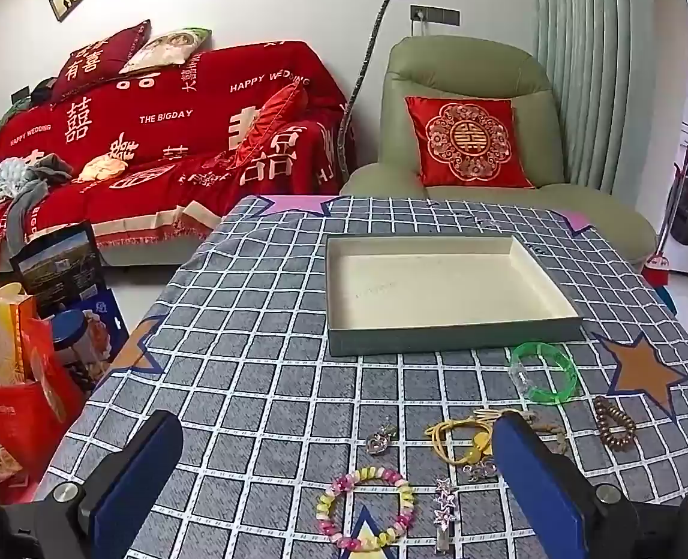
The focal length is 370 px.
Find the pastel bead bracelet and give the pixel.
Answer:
(365,507)

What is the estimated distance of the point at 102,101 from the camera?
1.54 m

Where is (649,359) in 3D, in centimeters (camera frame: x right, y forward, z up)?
(37.7, 33.2, -8.9)

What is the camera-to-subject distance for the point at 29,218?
4.000ft

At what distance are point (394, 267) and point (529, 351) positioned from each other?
0.711ft

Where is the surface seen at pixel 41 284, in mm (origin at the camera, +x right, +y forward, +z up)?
(-567, 524, 3)

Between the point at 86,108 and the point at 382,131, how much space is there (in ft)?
5.39

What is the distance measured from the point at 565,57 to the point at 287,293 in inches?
64.99

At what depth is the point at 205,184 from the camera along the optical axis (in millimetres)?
1163

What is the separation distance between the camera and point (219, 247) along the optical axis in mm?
550

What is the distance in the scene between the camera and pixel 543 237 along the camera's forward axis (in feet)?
1.98

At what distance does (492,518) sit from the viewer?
210mm

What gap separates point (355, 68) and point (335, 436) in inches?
72.30

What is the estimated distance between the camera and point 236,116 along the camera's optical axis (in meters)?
1.55

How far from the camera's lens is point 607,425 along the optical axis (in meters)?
0.26

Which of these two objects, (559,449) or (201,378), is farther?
(201,378)

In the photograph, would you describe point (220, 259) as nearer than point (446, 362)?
No

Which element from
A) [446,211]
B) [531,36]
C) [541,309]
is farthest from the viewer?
[531,36]
